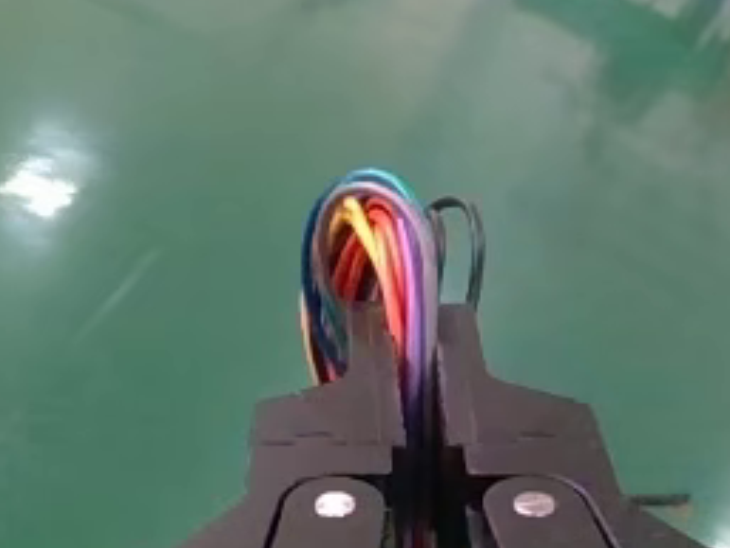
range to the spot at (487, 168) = 310 centimeters
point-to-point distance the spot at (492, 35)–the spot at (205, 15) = 111 centimeters
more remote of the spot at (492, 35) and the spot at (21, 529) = the spot at (492, 35)
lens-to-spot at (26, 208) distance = 212 centimeters
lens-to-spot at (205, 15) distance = 310 centimeters
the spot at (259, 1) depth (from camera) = 331 centimeters
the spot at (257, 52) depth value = 303 centimeters
